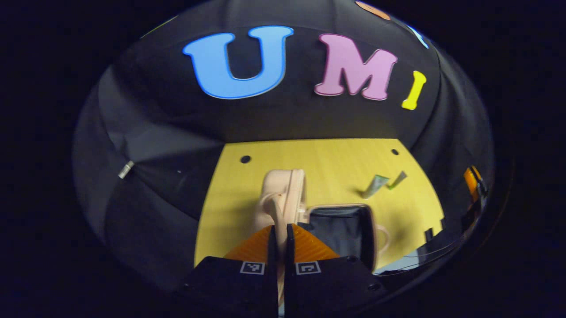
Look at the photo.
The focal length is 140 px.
I want to know how far pixel (200,131) is from the camera. No need to be exact. Reply in plain English. -> Pixel (200,131) sits 56 centimetres from the camera.
How much distance separates the camera from pixel (169,191)? No need to be exact. Reply in plain English. -> Seen from the camera, pixel (169,191) lies at a depth of 49 centimetres.
dist the white-and-green tube at (375,186) to the slim green tube at (398,180)? No need to be exact. Reply in plain English. -> Measured point to point, the white-and-green tube at (375,186) and the slim green tube at (398,180) are 16 centimetres apart.
How far is the slim green tube at (398,180) from me, looking through this camera? No need to be exact. Reply in plain English. -> The picture puts the slim green tube at (398,180) at a depth of 46 centimetres.
In this picture, how far from the camera is the yellow table at (230,198)? No need to be exact. Reply in plain English. -> The estimated depth of the yellow table at (230,198) from the camera is 51 centimetres.
What is the depth value of the white-and-green tube at (375,186)? No need to be exact. Reply in plain English. -> The camera depth at the white-and-green tube at (375,186) is 43 centimetres.
